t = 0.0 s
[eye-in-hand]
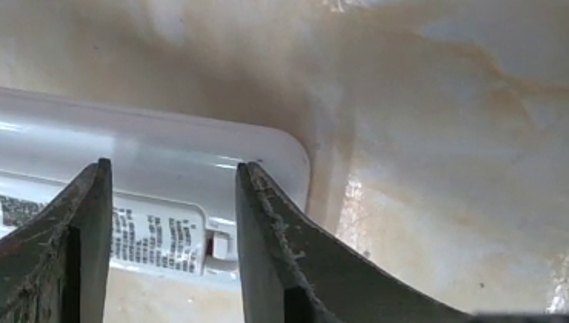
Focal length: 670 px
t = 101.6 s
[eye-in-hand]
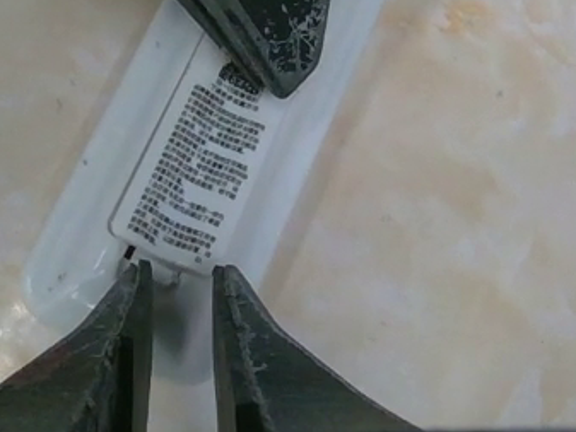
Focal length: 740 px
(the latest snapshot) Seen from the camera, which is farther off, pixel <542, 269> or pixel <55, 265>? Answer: Pixel <542, 269>
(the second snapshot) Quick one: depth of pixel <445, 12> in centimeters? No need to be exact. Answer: Around 21 cm
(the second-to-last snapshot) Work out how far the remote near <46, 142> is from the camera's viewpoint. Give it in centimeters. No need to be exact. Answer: Around 15 cm
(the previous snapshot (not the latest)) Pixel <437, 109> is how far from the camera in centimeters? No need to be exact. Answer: Around 14 cm
